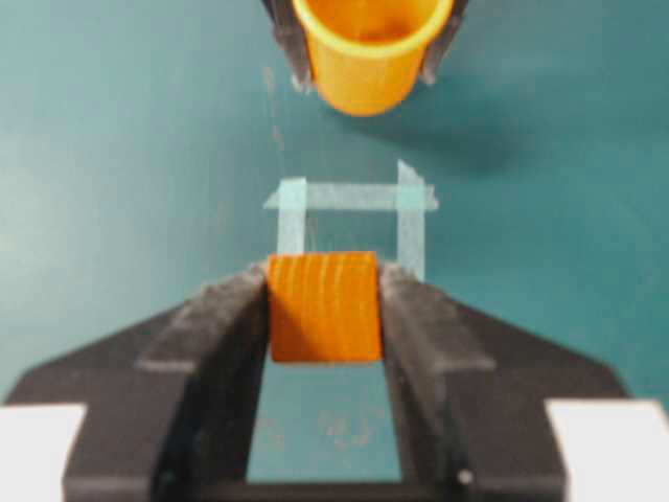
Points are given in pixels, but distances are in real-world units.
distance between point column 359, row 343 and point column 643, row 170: 220 millimetres
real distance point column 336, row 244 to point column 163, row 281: 77 millimetres
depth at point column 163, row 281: 295 millimetres
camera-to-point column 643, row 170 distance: 312 millimetres
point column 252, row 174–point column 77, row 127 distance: 84 millimetres
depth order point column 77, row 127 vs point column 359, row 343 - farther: Point column 77, row 127
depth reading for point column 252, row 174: 308 millimetres
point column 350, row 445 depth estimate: 278 millimetres
